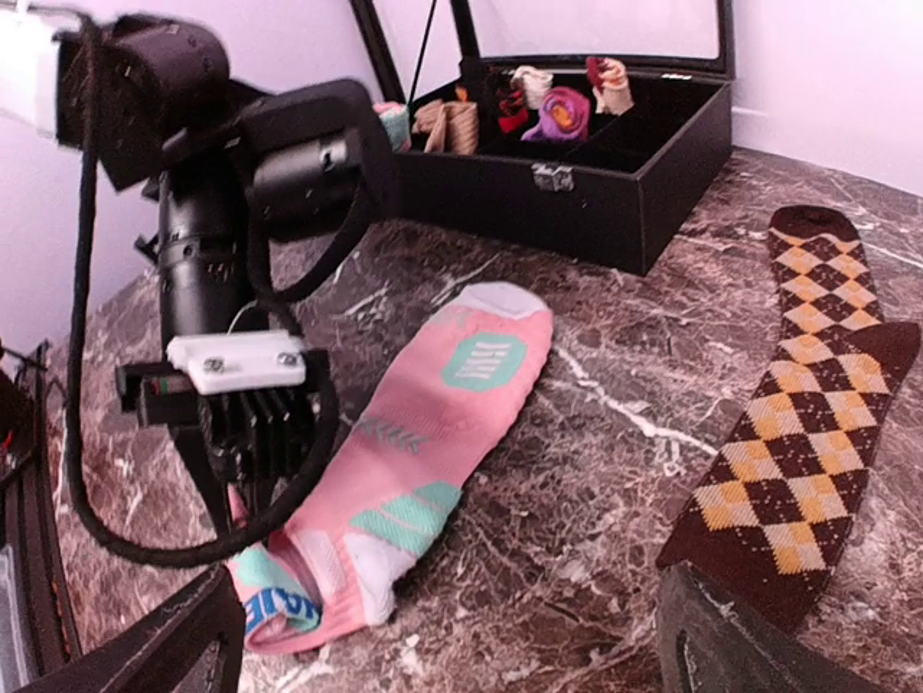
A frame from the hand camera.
* **the pink sock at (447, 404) along-axis offset from fingertips (cm):** 17.0
